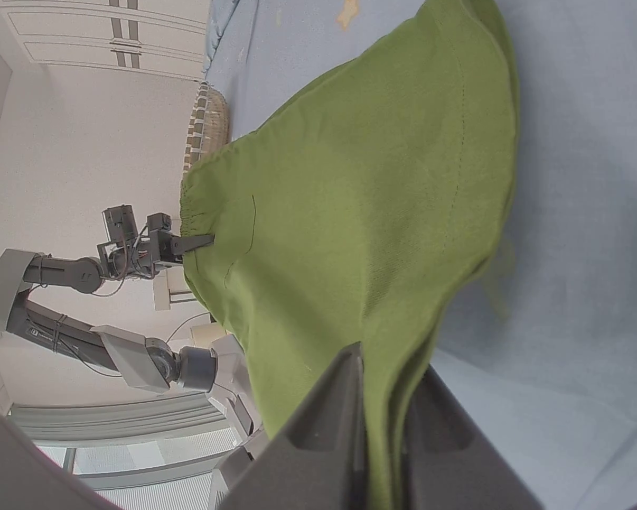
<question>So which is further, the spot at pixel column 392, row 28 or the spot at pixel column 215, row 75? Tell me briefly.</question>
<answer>The farther one is the spot at pixel column 215, row 75.</answer>
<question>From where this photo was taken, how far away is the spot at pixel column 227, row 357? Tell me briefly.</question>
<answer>I'd estimate 52.6 centimeters.</answer>
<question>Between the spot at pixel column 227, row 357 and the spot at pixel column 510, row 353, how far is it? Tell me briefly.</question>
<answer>Roughly 51.9 centimeters in a straight line.</answer>
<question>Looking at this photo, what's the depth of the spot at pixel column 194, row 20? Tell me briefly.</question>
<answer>It's about 128.6 centimeters away.</answer>
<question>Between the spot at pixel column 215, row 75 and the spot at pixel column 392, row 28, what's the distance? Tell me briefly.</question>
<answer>Best guess: 94.2 centimeters.</answer>
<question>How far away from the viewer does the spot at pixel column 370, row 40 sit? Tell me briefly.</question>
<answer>It's about 16.2 centimeters away.</answer>
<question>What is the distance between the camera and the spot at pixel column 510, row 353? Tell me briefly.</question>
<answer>Roughly 10.4 centimeters.</answer>
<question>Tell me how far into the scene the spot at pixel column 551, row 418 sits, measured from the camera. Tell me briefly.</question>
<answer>8.7 centimeters or so.</answer>
